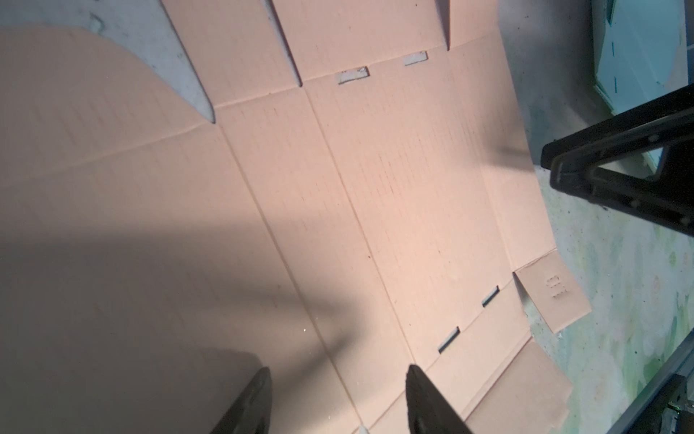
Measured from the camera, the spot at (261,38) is 9.9 cm away.
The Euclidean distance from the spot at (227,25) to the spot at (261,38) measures 1.2 cm.
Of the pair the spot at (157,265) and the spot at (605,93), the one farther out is the spot at (605,93).
